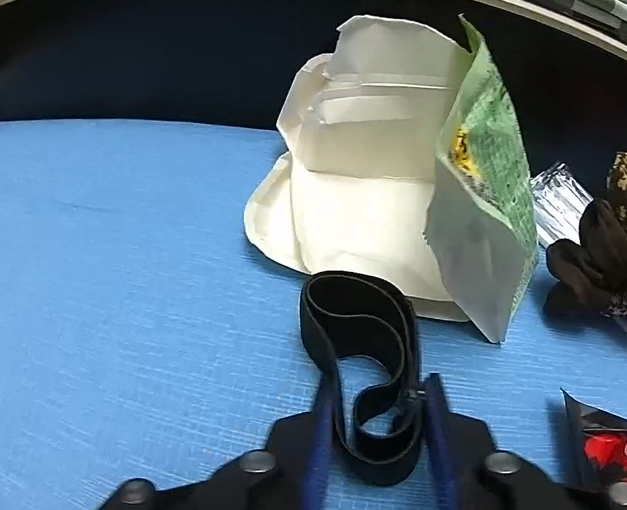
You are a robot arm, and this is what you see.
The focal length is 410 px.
Of the spot at x=152, y=499 and the spot at x=142, y=17, the camera is closer to the spot at x=152, y=499.
Of the two, the spot at x=142, y=363 and the spot at x=569, y=117, the one nearest the camera is the spot at x=142, y=363.
The straight-line distance between the spot at x=152, y=499 and the spot at x=114, y=28 is two hundred thirty-four millimetres.
